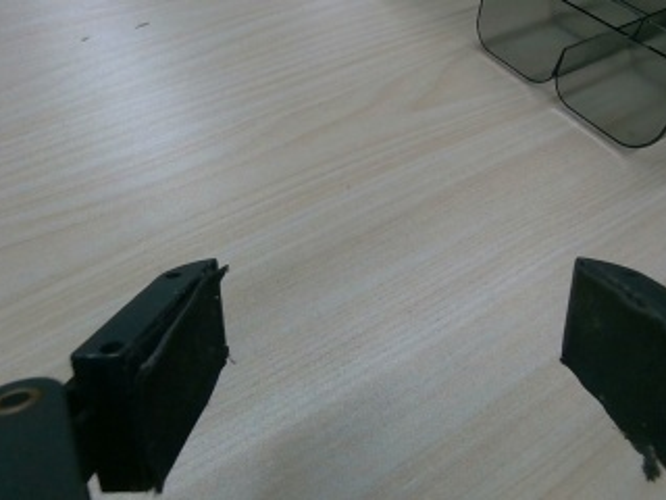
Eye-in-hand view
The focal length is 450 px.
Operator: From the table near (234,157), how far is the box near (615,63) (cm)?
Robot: 18.0
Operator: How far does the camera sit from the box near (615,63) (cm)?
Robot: 19.9
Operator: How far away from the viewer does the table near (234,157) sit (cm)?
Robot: 20.9
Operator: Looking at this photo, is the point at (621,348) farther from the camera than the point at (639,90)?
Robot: no
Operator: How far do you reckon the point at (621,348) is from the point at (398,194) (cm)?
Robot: 12.9
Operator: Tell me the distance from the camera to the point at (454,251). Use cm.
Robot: 17.9
